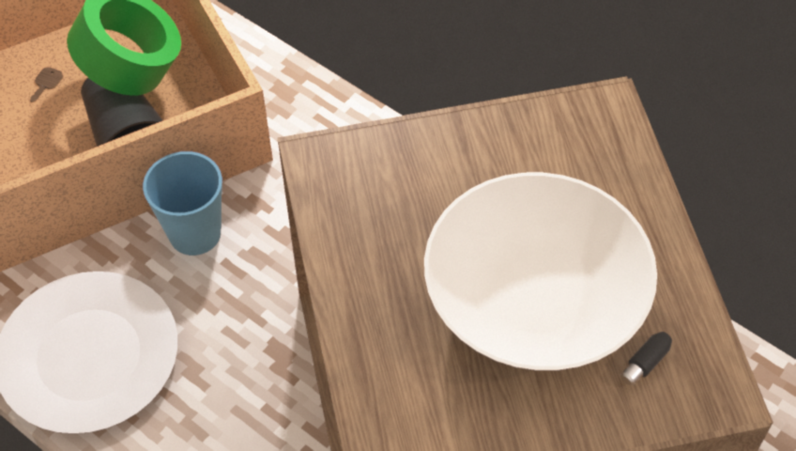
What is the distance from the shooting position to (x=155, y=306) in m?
1.300

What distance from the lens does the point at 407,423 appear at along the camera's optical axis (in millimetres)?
955

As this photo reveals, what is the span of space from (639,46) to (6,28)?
4.581ft

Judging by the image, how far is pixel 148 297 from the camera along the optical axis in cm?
130.6

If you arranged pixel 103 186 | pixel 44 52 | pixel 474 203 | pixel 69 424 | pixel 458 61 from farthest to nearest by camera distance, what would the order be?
pixel 458 61 → pixel 44 52 → pixel 103 186 → pixel 69 424 → pixel 474 203

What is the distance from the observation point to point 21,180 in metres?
1.256

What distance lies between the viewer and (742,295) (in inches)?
87.00

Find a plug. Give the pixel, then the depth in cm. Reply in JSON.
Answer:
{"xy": [647, 357], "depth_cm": 96.5}

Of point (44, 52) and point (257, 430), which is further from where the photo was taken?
point (44, 52)

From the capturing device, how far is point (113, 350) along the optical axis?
1.283m

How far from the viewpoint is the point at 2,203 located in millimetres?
1261

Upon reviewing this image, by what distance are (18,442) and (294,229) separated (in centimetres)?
105.2

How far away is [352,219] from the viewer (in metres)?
1.057

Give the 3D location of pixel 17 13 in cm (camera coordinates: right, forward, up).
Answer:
(-43.5, 147.4, 24.2)

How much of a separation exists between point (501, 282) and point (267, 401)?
0.341 m

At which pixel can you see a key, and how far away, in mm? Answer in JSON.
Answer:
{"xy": [46, 81], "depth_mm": 1474}

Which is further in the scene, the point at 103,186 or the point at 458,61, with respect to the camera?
the point at 458,61

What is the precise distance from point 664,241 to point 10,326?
0.655 meters

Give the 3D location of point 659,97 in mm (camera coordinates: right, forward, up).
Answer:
(497, 2453, 243)
